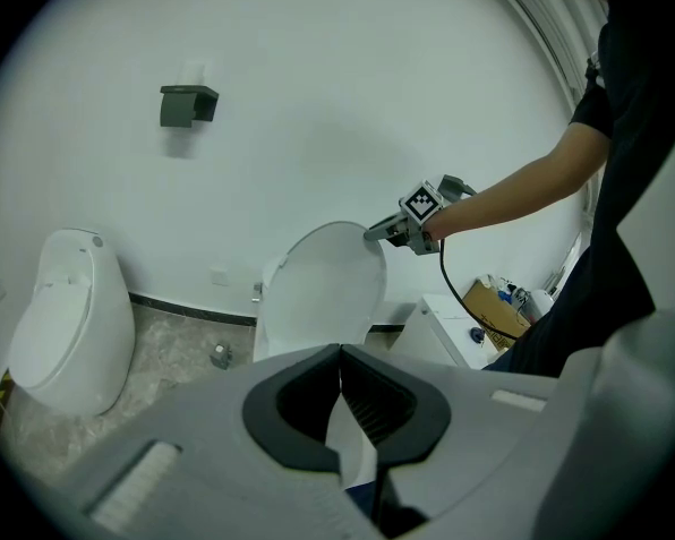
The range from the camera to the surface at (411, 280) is 1029 millimetres.
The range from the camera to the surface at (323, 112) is 466 millimetres.
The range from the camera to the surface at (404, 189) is 691 millimetres.
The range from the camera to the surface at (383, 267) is 496 millimetres.
